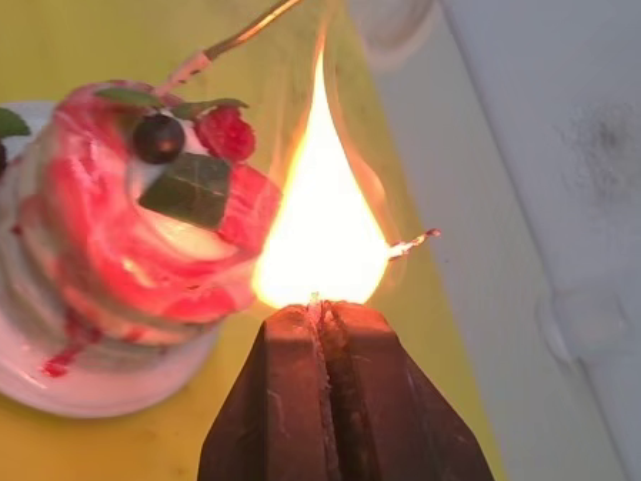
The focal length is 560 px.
The estimated depth of point <399, 446> from the camera is 6.4 cm.
The estimated depth of point <568, 116> from the camera is 64.9 cm.
The estimated depth of point <113, 139> from the camera is 15.5 cm.
The estimated depth of point <367, 357> from the camera is 7.6 cm.
